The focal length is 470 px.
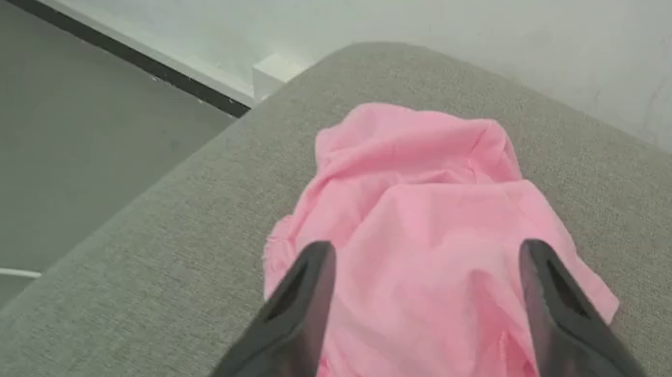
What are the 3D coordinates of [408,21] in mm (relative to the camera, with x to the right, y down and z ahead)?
(93, -217, 613)

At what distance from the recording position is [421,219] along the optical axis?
0.755 feet

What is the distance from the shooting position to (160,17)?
95.9 cm

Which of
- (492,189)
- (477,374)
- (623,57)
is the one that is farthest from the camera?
(623,57)

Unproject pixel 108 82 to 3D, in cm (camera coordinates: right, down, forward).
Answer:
(-44.0, -21.1, 105.3)

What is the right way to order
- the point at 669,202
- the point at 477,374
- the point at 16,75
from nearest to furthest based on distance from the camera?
the point at 477,374 → the point at 669,202 → the point at 16,75

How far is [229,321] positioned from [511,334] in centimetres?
14.9

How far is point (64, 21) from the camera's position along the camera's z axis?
1.18 metres

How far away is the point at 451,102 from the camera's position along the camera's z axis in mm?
405

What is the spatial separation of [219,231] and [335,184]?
3.67 inches

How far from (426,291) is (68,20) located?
122.8 centimetres

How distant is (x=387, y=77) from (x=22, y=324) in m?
0.31

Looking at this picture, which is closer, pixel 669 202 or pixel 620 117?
pixel 669 202

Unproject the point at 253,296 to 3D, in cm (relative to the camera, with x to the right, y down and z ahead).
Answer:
(-4.3, 5.9, 27.4)

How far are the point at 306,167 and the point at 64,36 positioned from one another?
1.04 m

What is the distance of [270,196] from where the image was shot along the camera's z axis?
0.33 meters

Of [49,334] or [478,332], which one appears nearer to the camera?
[478,332]

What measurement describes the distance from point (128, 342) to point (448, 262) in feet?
0.55

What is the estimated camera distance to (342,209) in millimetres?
241

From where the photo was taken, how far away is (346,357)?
0.642 feet

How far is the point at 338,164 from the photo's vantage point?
25.9 cm

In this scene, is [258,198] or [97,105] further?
[97,105]

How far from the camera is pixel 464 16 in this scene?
0.56m
